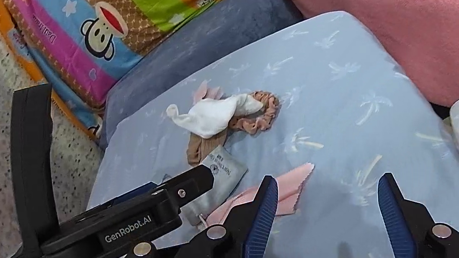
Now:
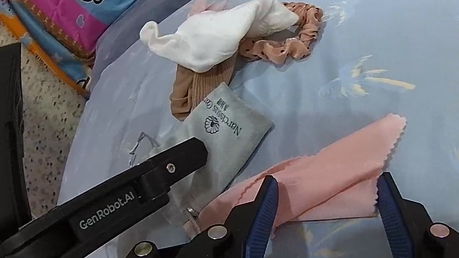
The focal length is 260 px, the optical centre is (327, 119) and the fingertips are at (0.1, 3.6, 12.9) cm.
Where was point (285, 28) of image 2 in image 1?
[255, 111]
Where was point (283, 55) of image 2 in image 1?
[254, 128]
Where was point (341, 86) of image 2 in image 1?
[284, 146]
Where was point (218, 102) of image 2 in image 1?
[217, 156]
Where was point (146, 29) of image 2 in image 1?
[170, 108]
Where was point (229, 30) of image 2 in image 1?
[222, 114]
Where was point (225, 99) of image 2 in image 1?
[221, 155]
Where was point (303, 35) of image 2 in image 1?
[266, 116]
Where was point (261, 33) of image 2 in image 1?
[241, 114]
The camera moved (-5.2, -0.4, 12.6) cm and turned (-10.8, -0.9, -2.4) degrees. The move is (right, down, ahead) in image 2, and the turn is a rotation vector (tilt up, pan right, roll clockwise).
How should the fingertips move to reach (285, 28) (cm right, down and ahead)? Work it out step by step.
In image 1: (255, 111)
Lens distortion: too large to triangulate
Estimated depth ≈ 18.9 cm
Right of the camera ≈ -3.3 cm
Down from the camera ≈ -7.0 cm
From the fingertips = (right, down, depth) - fingertips = (-3.3, -7.0, 18.9) - (0.1, 3.6, 12.9) = (-3.4, -10.6, 6.0) cm
Between the fingers? no
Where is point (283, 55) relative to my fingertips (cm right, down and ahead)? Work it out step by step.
In image 1: (254, 128)
Lens distortion: small
With the camera's turn undone = (254, 128) rotated by (10.8, 0.9, 2.4) degrees = (258, 76)
Disparity in x = 258 - 283 = -25 px
Pixels from centre = 258 - 327 = -69 px
Depth = (focal length · move right - pixels from centre · move ahead) / disparity = (260 · (-5.2) - (-69) · 12.6) / (-25) = (-1352 - (-869.4)) / (-25) = -482.6 / (-25) = 19.3 cm
Right of the camera ≈ -3.4 cm
Down from the camera ≈ -4.9 cm
From the fingertips = (right, down, depth) - fingertips = (-3.4, -4.9, 19.3) - (0.1, 3.6, 12.9) = (-3.5, -8.5, 6.4) cm
Between the fingers? no
